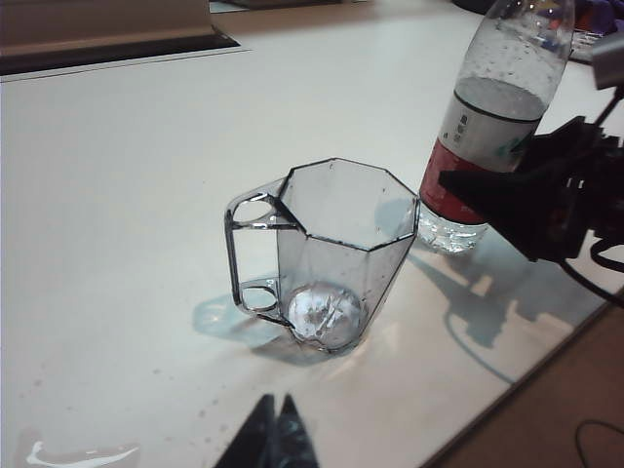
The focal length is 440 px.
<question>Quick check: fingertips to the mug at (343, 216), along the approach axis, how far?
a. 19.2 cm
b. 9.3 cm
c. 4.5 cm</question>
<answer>a. 19.2 cm</answer>
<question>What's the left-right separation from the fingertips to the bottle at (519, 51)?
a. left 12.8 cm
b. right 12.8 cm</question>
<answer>b. right 12.8 cm</answer>
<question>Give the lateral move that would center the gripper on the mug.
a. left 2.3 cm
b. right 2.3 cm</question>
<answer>b. right 2.3 cm</answer>
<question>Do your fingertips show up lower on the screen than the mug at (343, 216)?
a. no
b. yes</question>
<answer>b. yes</answer>
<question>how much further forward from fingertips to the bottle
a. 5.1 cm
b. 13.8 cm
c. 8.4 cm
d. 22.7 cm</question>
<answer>d. 22.7 cm</answer>
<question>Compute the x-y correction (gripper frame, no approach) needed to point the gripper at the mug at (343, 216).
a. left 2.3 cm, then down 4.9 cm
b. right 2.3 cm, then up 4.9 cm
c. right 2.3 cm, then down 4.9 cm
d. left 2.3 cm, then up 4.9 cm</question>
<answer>c. right 2.3 cm, then down 4.9 cm</answer>
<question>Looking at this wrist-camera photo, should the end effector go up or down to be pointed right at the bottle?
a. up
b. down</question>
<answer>a. up</answer>
